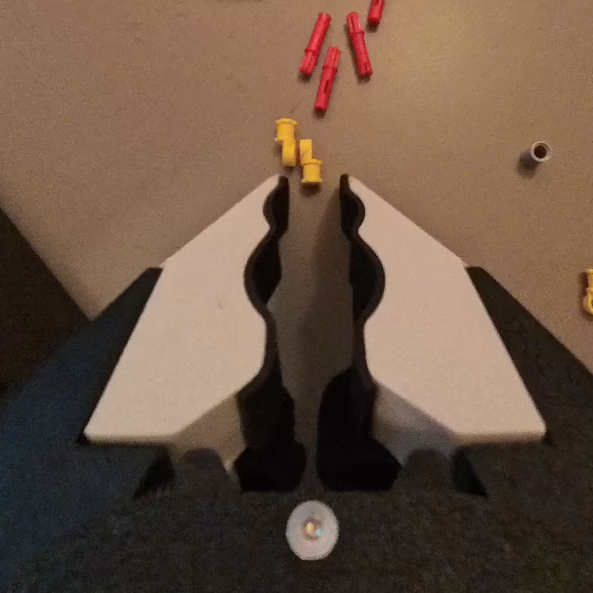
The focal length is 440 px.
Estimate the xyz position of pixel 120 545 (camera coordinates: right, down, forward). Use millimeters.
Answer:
(-19, 26, 55)

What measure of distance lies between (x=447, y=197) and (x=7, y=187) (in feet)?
0.508

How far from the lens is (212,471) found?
2.50 inches

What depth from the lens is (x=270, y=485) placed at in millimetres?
157

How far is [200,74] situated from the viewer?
15.1 centimetres

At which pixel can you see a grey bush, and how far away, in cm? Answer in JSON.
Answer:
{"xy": [536, 154], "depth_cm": 14.7}

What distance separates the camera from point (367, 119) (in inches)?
5.91

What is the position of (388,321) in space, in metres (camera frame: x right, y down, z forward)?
(0.018, 0.004, 0.083)

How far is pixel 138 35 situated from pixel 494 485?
0.172 metres

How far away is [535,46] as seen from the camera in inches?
5.75

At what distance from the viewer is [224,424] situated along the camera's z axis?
2.83 inches

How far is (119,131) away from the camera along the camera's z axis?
153 mm

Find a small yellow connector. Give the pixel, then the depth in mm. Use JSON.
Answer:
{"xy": [288, 141], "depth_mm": 147}

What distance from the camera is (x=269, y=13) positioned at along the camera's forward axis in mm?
149
